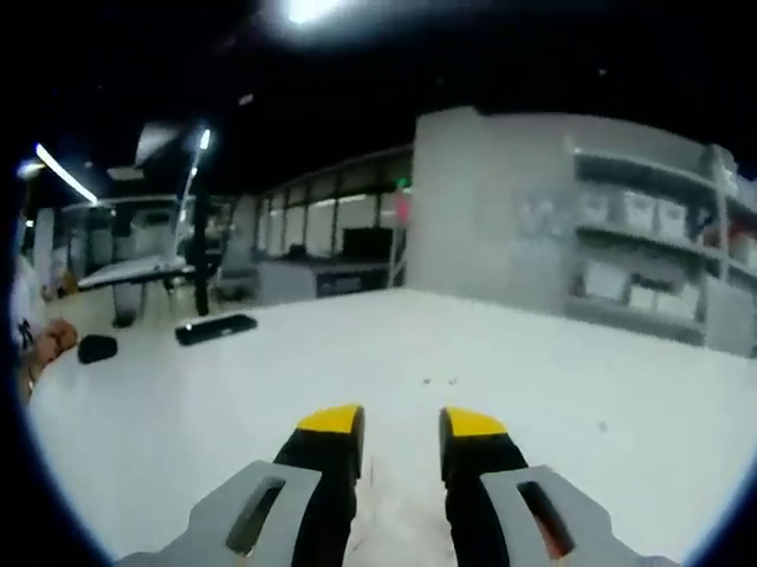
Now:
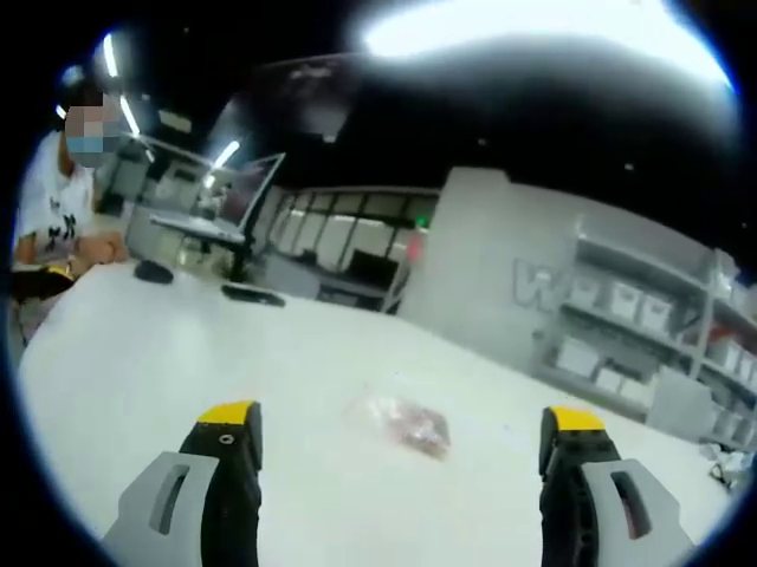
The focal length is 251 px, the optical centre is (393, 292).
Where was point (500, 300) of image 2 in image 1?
[508, 238]
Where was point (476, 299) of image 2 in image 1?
[482, 244]
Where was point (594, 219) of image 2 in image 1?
[583, 131]
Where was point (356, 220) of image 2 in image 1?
[336, 200]
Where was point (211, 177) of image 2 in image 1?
[183, 210]
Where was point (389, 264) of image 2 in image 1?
[383, 232]
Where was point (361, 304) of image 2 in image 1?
[363, 283]
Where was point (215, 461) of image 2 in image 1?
on the gripper
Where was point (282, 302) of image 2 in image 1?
[253, 323]
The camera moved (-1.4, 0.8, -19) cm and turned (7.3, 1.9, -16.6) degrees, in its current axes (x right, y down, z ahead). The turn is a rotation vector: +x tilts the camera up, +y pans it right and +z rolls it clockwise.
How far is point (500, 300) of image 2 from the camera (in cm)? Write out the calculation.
Same point in image 1: (508, 238)
Lens distortion: too large to triangulate
Estimated depth ≈ 282.5 cm
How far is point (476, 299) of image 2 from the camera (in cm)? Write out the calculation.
Same point in image 1: (482, 244)
Lens distortion: small
Corrected for the turn = (482, 244) rotated by (-7.3, -1.9, 16.6) degrees = (477, 302)
Shift in y = 302 - 299 = 3 px, too small to triangulate
Estimated depth ≈ 296.6 cm
